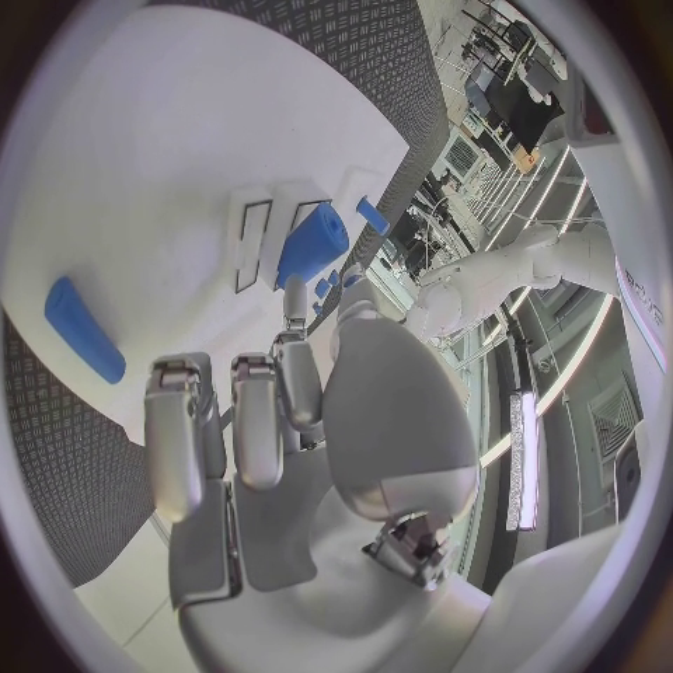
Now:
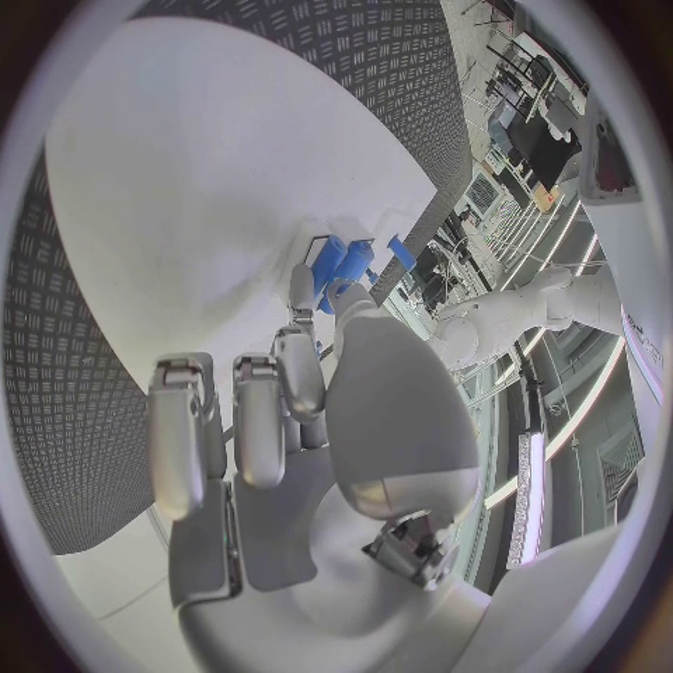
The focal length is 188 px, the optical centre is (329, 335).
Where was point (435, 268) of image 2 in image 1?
[416, 234]
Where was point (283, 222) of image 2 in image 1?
[215, 193]
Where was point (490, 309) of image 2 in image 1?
[473, 271]
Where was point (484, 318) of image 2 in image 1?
[468, 282]
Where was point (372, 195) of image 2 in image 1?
[327, 151]
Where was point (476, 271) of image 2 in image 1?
[457, 232]
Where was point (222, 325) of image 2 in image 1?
[170, 322]
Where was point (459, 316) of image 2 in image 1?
[442, 281]
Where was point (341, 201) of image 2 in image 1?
[286, 159]
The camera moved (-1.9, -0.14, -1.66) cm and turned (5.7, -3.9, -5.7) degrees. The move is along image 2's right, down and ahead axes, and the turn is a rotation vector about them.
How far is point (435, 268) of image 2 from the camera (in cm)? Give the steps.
Same point in image 1: (416, 234)
Lens distortion: too large to triangulate
Depth by eye ~ 161.1 cm
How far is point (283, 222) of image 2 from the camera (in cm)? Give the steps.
Same point in image 1: (215, 193)
Lens distortion: too large to triangulate
Depth by eye ~ 9.6 cm
